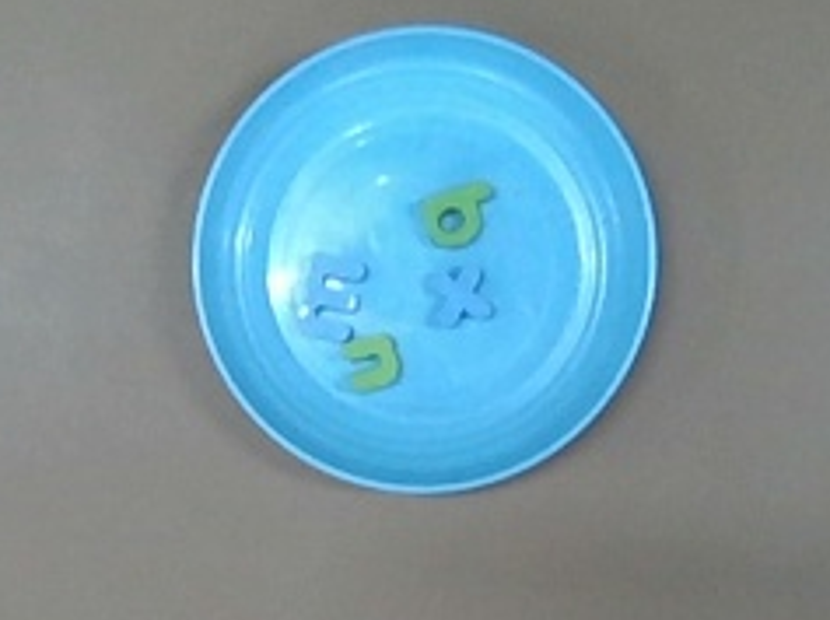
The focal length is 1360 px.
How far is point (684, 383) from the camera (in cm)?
60.9
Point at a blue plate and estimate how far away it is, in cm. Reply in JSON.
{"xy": [425, 222], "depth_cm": 59.9}
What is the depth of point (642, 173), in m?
0.603
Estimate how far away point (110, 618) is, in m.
0.625
